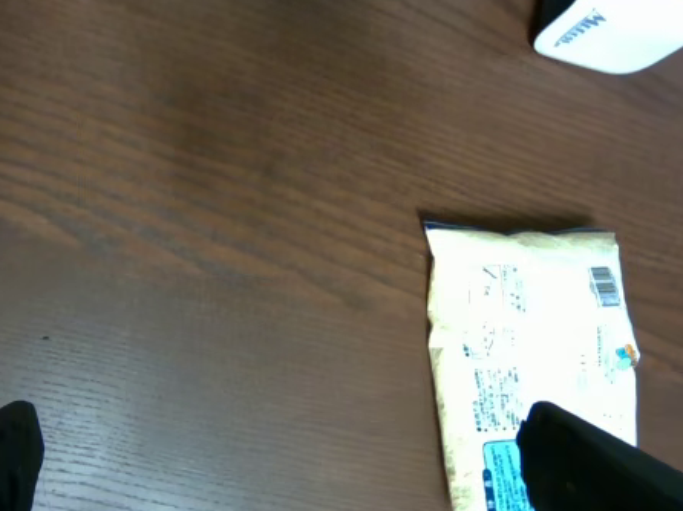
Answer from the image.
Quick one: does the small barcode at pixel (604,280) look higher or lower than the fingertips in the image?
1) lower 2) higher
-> 2) higher
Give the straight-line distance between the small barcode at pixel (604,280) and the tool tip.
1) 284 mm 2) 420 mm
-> 1) 284 mm
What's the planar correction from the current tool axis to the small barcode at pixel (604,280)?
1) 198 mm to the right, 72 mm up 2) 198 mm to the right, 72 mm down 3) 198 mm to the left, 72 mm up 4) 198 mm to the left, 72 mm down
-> 2) 198 mm to the right, 72 mm down
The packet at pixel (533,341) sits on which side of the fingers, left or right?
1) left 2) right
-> 2) right
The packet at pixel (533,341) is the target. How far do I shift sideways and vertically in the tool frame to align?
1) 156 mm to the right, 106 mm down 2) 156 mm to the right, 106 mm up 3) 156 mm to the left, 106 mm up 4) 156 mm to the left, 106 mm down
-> 1) 156 mm to the right, 106 mm down
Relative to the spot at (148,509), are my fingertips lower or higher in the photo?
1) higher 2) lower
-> 1) higher
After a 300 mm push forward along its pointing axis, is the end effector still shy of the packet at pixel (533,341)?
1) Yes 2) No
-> 2) No
